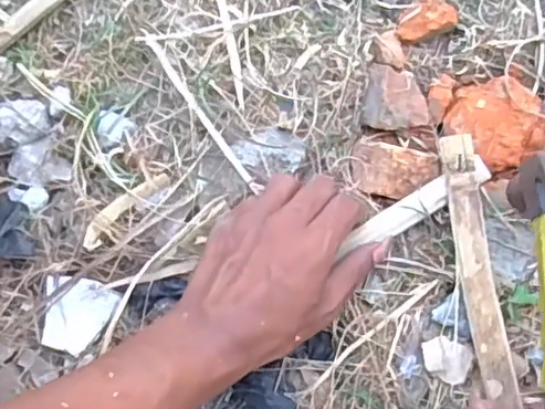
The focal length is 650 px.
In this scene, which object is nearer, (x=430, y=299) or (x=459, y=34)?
(x=430, y=299)

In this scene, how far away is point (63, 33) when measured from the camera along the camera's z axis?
49.2 cm

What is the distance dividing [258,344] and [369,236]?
106 millimetres

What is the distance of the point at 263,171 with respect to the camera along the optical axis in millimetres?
441

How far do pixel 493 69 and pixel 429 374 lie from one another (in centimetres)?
21.7

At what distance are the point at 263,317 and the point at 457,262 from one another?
12.7cm

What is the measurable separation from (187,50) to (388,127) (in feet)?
0.494

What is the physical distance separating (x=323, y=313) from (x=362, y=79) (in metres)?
0.174

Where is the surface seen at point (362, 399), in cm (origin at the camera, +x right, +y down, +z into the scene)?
(5.7, 12.4, 40.9)

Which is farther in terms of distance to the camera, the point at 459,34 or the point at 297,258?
the point at 459,34

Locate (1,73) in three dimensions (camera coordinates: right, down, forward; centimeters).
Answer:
(-18.9, -9.2, 48.3)

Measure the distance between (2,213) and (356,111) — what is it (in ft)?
0.798

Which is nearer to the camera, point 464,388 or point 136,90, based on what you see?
point 464,388

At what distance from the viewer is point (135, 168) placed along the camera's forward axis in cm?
45.4

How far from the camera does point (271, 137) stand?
0.448 metres

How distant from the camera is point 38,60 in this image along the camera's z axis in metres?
0.482

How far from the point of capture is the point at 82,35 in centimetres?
48.7

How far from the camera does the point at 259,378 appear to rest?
42.0 cm

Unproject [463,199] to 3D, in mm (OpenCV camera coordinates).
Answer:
(120, -3, 402)

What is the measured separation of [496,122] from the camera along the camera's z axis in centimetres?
42.6

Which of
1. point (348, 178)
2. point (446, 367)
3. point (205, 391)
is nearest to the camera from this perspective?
point (205, 391)

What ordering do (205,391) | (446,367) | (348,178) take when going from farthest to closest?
(348,178)
(446,367)
(205,391)

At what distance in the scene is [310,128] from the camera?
440 mm
